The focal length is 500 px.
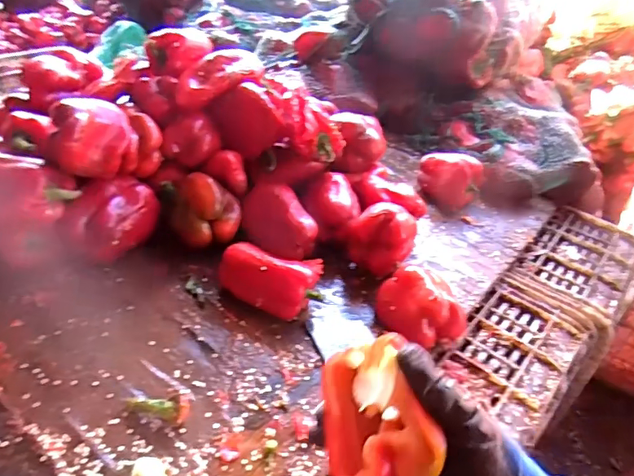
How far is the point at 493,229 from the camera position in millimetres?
846

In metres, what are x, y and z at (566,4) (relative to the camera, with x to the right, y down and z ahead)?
(0.781, -0.730, 1.550)

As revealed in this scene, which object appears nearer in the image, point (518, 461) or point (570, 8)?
point (518, 461)

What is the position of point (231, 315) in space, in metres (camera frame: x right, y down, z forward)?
(-0.107, 0.096, 0.616)

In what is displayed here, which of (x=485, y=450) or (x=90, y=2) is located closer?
(x=485, y=450)

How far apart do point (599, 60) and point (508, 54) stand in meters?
0.54

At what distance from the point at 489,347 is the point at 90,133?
574 millimetres

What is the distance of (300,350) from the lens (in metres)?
0.58

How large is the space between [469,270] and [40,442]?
58.4 cm

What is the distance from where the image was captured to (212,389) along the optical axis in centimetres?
53.1

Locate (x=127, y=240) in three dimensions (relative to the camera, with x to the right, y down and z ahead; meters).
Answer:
(-0.257, 0.003, 0.672)

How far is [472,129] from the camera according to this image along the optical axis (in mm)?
1016

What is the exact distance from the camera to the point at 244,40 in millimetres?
1370

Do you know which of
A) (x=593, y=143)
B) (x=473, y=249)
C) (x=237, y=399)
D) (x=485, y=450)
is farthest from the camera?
(x=593, y=143)

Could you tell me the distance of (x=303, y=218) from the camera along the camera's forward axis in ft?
2.22

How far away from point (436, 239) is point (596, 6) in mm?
1226

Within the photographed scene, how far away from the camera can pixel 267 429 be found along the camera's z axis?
505mm

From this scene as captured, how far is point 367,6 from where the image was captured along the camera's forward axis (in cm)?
112.9

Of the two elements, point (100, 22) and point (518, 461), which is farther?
point (100, 22)

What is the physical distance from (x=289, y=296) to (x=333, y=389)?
0.25 metres

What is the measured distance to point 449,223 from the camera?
0.84 meters

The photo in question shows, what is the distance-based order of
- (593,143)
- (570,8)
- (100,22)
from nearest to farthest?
(593,143) → (570,8) → (100,22)

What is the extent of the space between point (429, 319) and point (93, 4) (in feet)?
8.50
